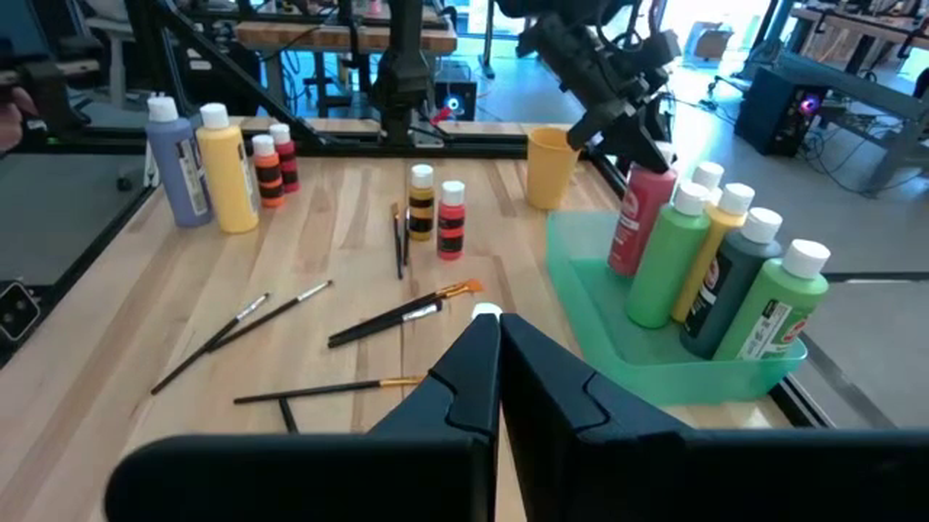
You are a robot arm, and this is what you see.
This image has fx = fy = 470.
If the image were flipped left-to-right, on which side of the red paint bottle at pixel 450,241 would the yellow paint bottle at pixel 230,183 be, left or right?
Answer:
right
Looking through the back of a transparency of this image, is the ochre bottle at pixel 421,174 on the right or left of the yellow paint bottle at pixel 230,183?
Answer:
left
